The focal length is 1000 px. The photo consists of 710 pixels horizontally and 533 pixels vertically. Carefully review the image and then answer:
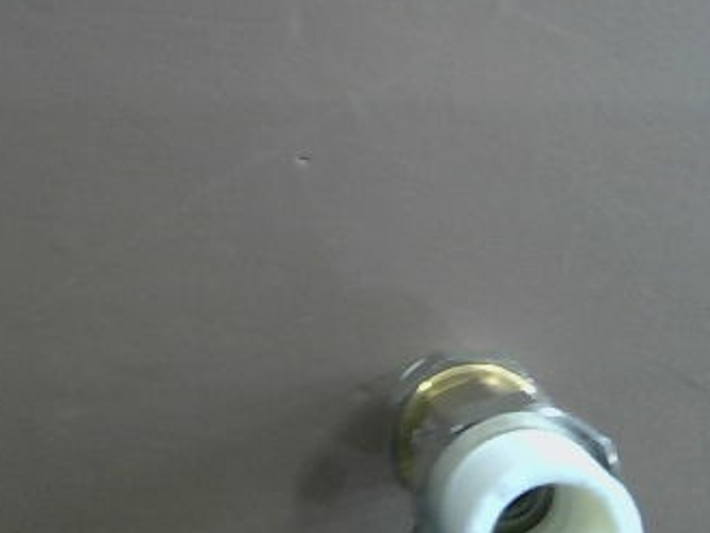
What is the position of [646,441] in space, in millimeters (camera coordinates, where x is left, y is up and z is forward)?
(-80, -48, 283)

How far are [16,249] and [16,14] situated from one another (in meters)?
0.06

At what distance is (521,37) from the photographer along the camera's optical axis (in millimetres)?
271

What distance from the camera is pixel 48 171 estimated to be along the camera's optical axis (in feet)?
0.85

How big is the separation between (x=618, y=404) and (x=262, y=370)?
99mm

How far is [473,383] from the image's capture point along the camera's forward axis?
0.795ft

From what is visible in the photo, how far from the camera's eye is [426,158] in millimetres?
271

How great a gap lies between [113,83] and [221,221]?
46mm

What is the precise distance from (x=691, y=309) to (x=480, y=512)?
12.9 centimetres

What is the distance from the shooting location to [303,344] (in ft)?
0.89

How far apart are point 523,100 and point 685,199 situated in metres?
0.05

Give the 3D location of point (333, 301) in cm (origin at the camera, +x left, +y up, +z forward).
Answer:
(0.6, -0.9, 27.1)

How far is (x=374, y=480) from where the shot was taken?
27.6cm

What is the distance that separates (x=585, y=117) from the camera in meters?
0.28

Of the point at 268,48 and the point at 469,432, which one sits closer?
the point at 469,432

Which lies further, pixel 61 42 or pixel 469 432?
pixel 61 42

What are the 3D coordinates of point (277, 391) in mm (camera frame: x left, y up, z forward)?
(21, -34, 271)

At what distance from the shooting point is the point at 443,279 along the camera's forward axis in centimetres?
27.4

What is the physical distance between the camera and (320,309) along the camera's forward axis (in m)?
0.27

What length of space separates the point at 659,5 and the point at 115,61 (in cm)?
14.7

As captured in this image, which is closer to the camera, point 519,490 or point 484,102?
point 519,490
